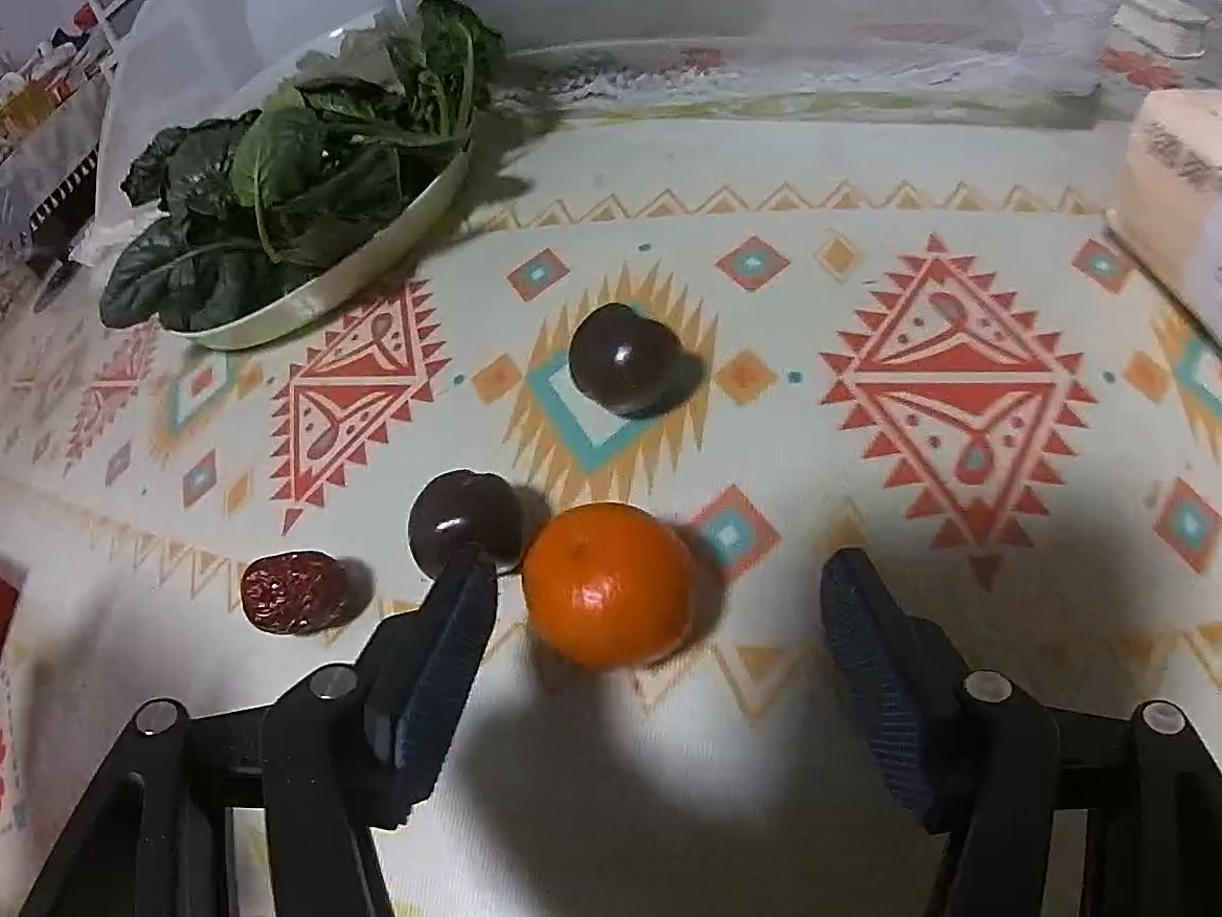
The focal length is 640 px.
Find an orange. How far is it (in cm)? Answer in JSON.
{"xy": [609, 583], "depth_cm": 10.8}
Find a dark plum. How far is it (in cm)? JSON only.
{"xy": [465, 520], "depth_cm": 12.9}
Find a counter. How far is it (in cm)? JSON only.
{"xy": [1033, 609], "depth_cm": 11.1}
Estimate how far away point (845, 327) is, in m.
0.168
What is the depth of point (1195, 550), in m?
0.105
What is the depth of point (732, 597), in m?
0.129
